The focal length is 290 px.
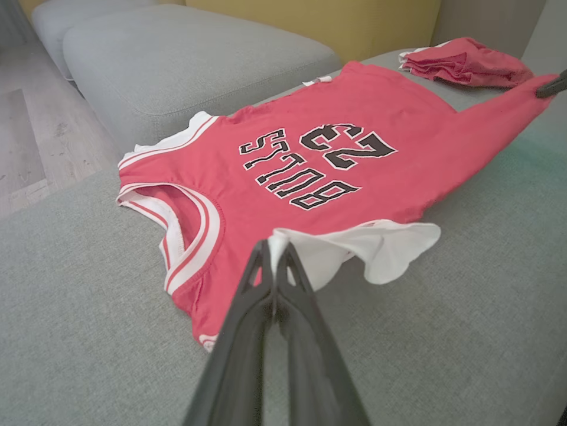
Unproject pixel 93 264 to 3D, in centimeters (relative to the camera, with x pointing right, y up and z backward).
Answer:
(-17.2, -4.7, -25.0)

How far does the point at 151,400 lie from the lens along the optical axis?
175 mm

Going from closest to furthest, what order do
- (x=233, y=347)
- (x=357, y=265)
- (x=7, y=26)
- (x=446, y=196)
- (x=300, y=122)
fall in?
(x=233, y=347), (x=357, y=265), (x=446, y=196), (x=300, y=122), (x=7, y=26)

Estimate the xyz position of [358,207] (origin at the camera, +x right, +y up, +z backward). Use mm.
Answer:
(70, 5, -272)

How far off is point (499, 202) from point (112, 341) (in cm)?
36.9

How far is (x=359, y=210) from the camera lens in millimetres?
269

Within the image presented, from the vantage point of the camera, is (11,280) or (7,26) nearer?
(11,280)

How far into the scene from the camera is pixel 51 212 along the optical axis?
31.8 centimetres

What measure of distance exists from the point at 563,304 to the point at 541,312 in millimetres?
24

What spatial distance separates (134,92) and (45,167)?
0.73 m

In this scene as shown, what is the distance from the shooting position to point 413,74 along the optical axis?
0.52 metres

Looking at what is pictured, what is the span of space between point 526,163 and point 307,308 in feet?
1.28

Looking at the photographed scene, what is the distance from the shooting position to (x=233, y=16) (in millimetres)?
1130

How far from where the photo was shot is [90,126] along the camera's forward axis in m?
1.25

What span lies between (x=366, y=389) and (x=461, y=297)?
0.11 m

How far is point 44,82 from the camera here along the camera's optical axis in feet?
5.55

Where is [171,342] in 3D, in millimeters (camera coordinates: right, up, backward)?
(-81, -93, -200)

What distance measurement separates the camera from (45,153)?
3.671ft

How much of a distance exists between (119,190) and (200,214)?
122 millimetres

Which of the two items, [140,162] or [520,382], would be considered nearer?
[520,382]

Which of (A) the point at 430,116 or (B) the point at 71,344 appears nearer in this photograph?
(B) the point at 71,344

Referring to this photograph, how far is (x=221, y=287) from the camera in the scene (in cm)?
21.7

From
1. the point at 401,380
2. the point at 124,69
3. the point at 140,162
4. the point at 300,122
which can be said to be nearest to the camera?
the point at 401,380
